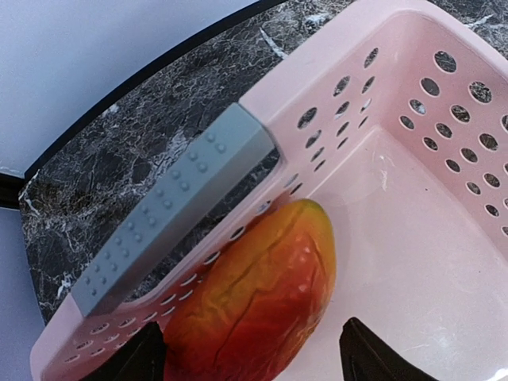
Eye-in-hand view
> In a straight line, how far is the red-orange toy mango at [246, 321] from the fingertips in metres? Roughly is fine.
Approximately 0.01 m
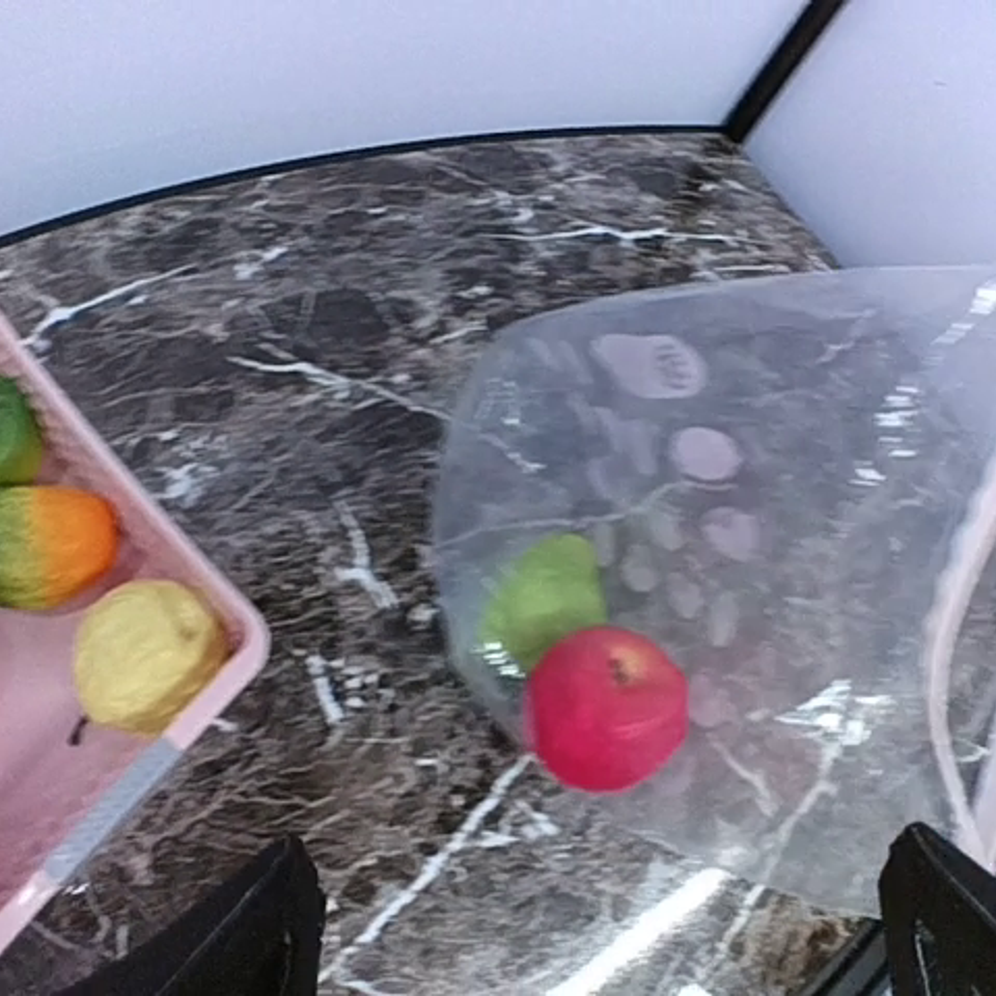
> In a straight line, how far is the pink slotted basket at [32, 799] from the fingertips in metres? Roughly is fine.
Approximately 0.33 m
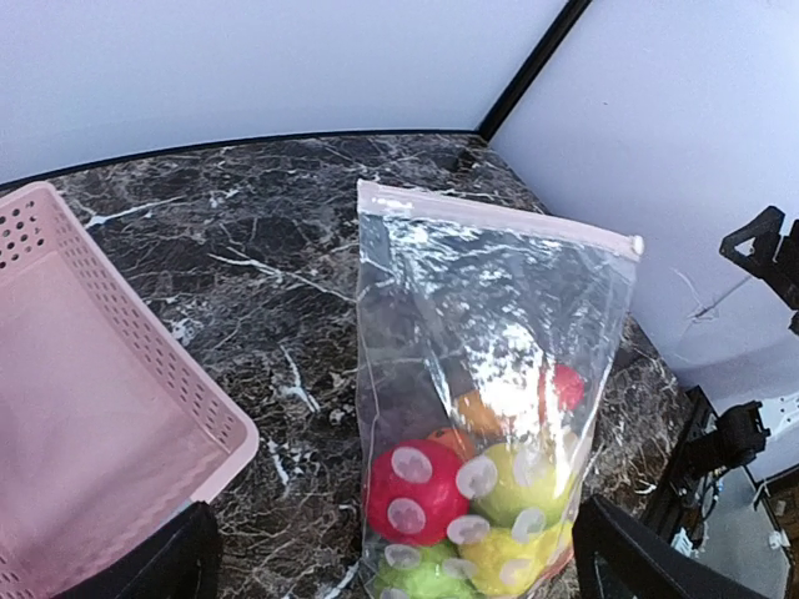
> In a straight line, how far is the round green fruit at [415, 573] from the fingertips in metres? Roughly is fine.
Approximately 0.23 m
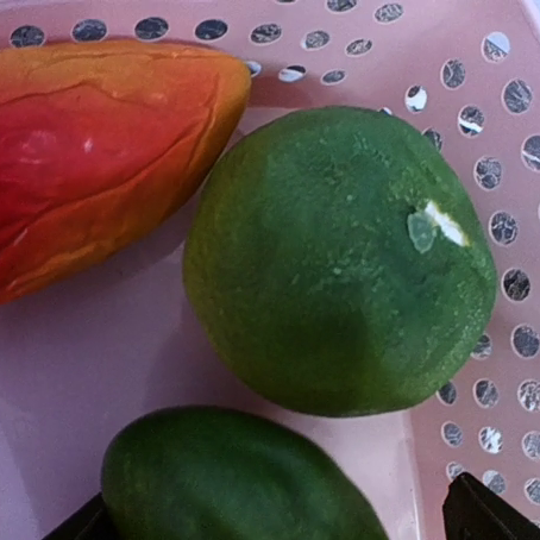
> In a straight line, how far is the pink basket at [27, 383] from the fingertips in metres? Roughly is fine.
Approximately 0.07 m
